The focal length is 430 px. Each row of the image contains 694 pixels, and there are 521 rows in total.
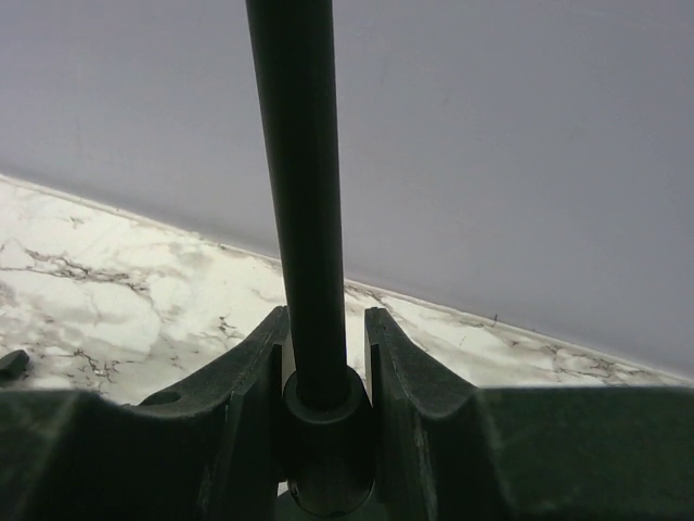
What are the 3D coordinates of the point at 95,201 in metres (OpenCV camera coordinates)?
(-0.236, -0.057, 0.393)

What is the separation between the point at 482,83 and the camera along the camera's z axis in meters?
0.281

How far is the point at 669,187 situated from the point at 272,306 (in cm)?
30.1

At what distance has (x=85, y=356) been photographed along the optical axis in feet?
0.874

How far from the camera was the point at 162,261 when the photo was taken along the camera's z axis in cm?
34.8

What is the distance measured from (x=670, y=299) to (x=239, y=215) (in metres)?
0.369

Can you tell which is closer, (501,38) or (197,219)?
(501,38)

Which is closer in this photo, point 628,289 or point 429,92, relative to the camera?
point 429,92

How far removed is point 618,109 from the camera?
27.4 cm

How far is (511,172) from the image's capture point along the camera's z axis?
31.1 cm

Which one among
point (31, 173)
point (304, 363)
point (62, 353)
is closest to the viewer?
point (304, 363)

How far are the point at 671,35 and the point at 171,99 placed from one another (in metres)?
0.336

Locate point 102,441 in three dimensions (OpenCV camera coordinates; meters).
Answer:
(-0.021, 0.015, 0.036)

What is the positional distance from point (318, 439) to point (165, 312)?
0.822 ft

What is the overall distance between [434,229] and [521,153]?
8.7cm

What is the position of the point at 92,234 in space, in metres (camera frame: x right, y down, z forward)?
(-0.216, -0.023, 0.355)

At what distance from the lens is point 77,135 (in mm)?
361

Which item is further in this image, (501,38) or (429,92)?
(429,92)

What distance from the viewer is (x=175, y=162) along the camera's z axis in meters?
0.359

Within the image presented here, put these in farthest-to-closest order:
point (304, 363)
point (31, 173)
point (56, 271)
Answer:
point (31, 173), point (56, 271), point (304, 363)

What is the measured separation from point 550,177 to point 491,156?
0.149 ft

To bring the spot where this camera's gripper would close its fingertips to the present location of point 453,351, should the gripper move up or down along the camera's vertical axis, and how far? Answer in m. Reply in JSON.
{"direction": "down", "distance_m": 0.051}

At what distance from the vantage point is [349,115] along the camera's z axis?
12.19 inches

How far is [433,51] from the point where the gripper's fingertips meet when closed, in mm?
211

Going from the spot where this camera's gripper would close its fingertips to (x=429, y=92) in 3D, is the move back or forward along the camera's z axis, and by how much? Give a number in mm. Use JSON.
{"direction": "forward", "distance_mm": 142}

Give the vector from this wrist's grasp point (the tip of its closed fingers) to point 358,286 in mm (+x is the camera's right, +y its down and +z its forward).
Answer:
(14, 1, 229)

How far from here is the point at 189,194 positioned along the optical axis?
0.375 m
